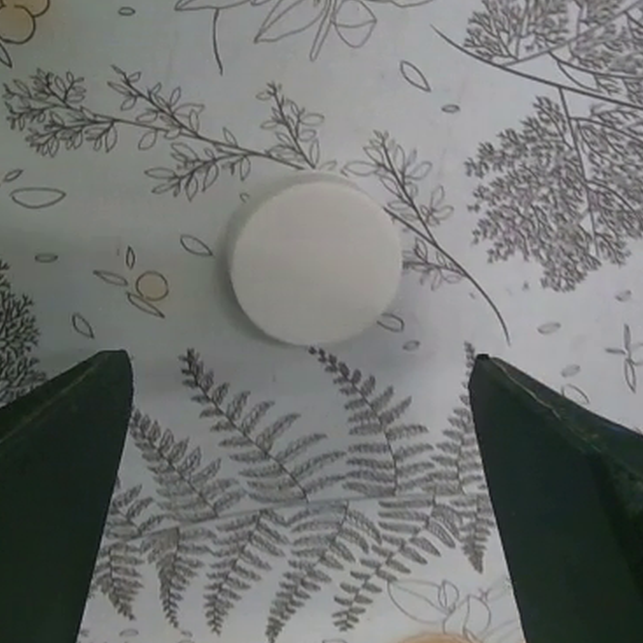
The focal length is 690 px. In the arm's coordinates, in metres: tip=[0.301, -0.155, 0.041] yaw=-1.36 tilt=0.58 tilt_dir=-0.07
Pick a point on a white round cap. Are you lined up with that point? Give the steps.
White round cap: pixel (314, 261)
Going straight down, the gripper lands at: (285, 335)
Error right in the image ~ 0.007 m
Error up in the image ~ 0.019 m
Image right, in the arm's axes = (cos(yaw), sin(yaw)) = (cos(-1.36), sin(-1.36)) = (0.209, -0.978)
Image up, in the arm's axes = (-sin(yaw), cos(yaw)) = (0.978, 0.209)
Move = error right * image right + error up * image up = 0.007 * (0.209, -0.978) + 0.019 * (0.978, 0.209) = (0.020, -0.003) m
Goal = tip + move = (0.301, -0.155) + (0.020, -0.003) = (0.321, -0.158) m
Distance to move = sqrt(0.020**2 + (-0.003)**2) = 0.02022 m
Lined up (within 0.02 m)? 0.02022 >= 0.02, so no
